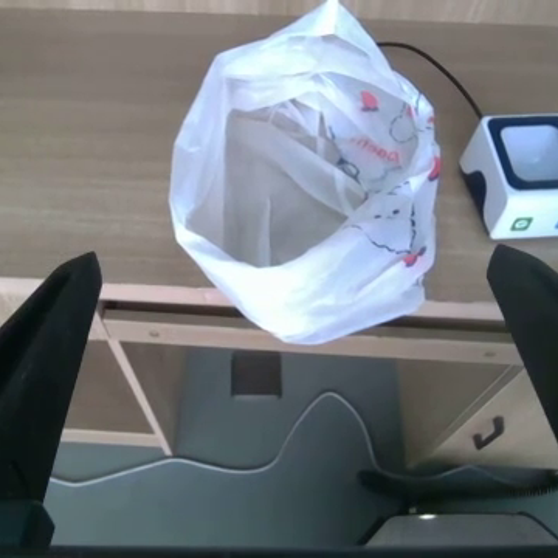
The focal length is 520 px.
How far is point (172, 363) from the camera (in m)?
1.019
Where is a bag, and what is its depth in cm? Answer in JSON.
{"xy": [309, 160], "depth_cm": 54.5}
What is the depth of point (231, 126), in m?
0.564
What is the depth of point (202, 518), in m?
1.014
